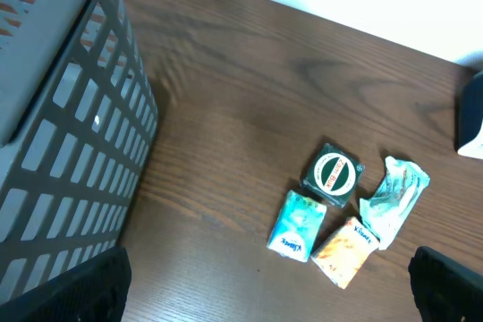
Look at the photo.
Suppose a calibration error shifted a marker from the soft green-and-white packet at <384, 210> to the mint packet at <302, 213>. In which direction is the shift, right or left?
Left
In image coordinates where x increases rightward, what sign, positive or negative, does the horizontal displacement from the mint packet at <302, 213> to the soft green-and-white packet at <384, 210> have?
Positive
